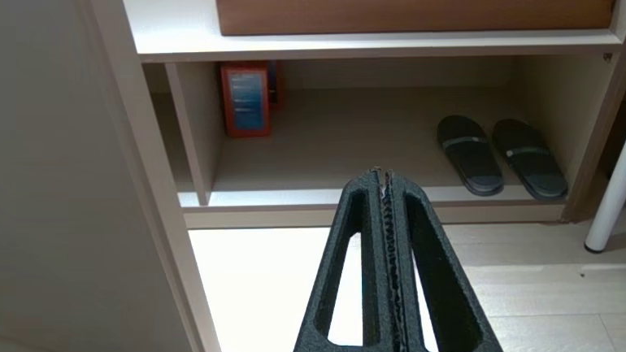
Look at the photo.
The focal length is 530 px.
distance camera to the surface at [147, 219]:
23.8 in
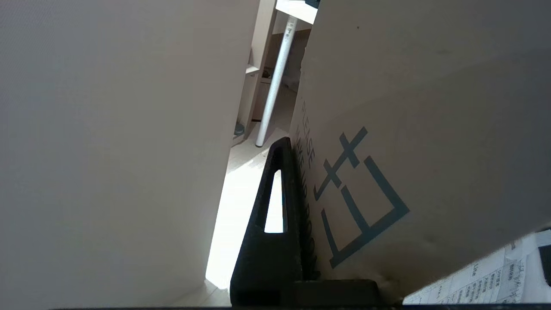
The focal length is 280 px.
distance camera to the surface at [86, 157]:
15.0 in
